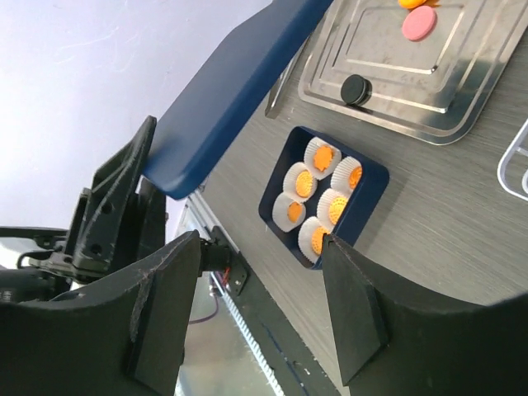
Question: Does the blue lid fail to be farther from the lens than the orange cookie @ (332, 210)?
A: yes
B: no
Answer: A: yes

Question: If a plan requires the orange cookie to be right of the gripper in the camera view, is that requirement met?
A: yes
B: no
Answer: A: yes

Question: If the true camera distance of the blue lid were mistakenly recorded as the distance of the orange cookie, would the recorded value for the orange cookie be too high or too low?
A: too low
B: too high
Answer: A: too low

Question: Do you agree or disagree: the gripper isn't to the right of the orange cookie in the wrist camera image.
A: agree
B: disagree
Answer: A: agree

